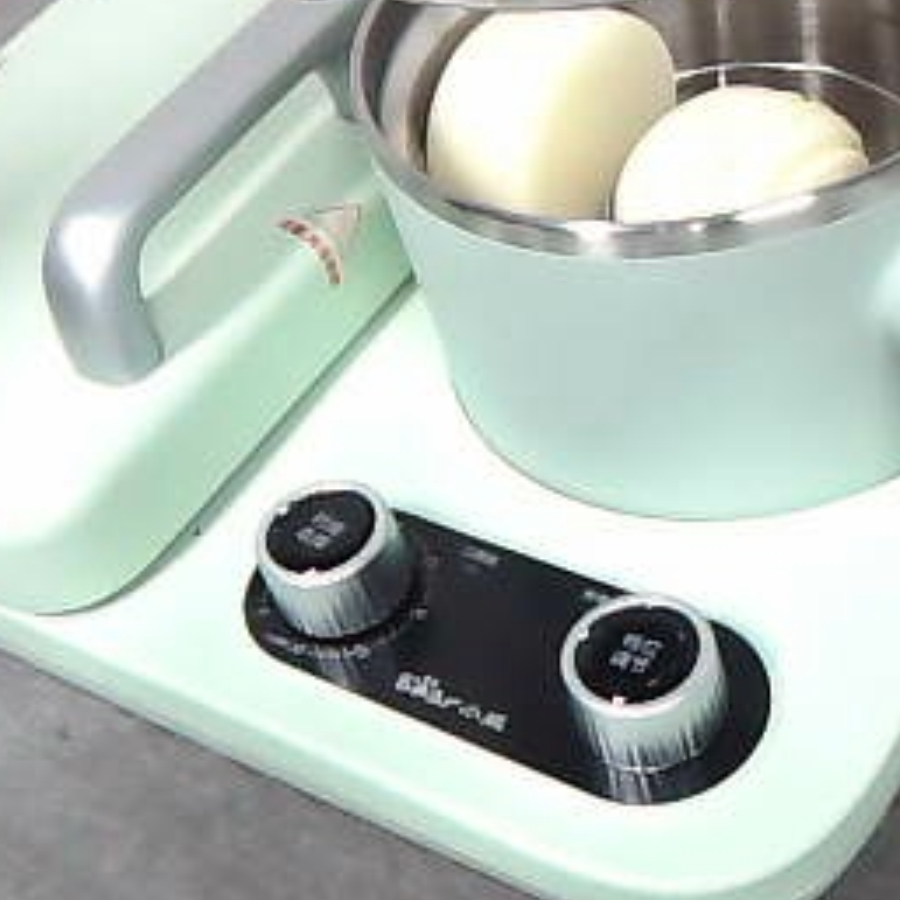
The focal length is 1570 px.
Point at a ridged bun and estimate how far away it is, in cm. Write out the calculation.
Location: (740, 152)
Endpoints: (625, 161), (859, 135)
Size in pixels = √((859 - 625)² + (161 - 135)²) = 235 px
Actual size ≈ 5.2 cm
Distance from the camera = focal length × actual size / size in pixels = 1570 × 5.2 / 235 = 34.7 cm
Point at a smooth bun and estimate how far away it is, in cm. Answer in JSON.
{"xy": [548, 113], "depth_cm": 36.5}
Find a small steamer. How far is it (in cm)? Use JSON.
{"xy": [723, 327], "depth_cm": 32.1}
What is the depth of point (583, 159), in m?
0.372
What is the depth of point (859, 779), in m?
0.320
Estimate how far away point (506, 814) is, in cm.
33.4
